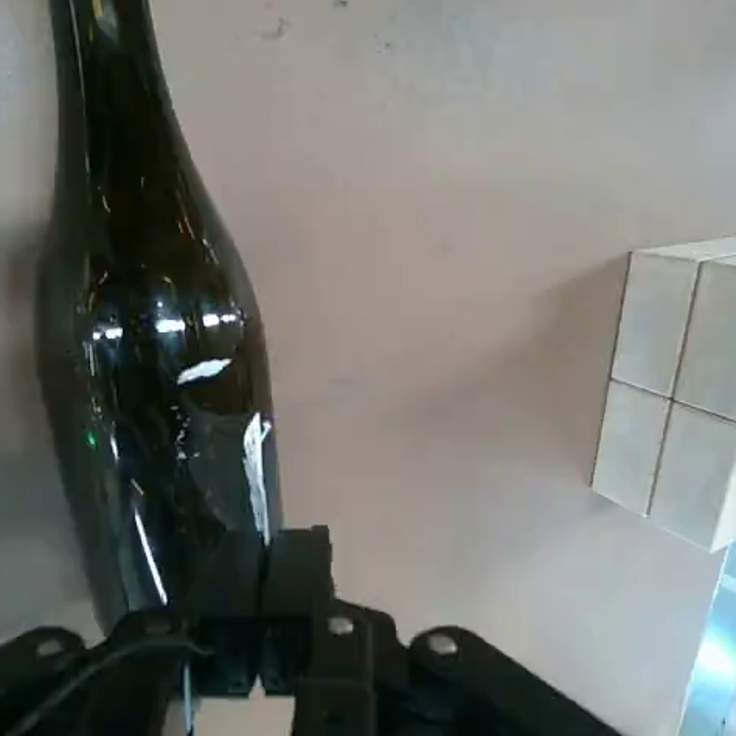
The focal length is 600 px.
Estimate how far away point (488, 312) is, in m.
0.375
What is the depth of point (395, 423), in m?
0.363
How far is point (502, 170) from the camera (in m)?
0.346
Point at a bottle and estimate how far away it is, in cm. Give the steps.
Pixel: (152, 362)
Opposite edges: (36, 319), (244, 274)
Apparent size = sqrt((244 - 36)^2 + (319 - 274)^2) = 213 px
Physical size ≈ 7.3 cm
Depth = focal length * physical size / apparent size = 600 * 7.3 / 213 = 20.6 cm
